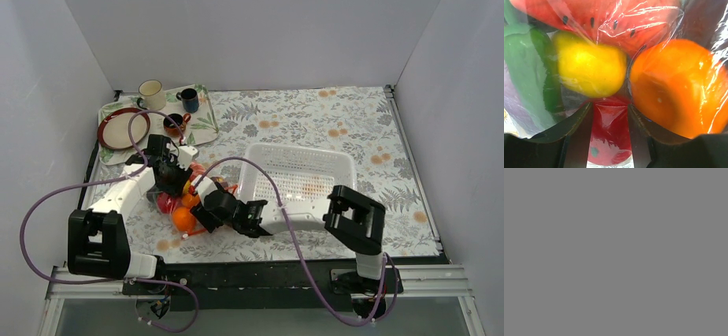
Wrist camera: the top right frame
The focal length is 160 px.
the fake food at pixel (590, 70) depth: 12 centimetres
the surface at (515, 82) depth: 12 centimetres
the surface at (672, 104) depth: 12 centimetres
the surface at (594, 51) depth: 12 centimetres
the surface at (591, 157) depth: 16 centimetres
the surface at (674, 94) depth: 12 centimetres
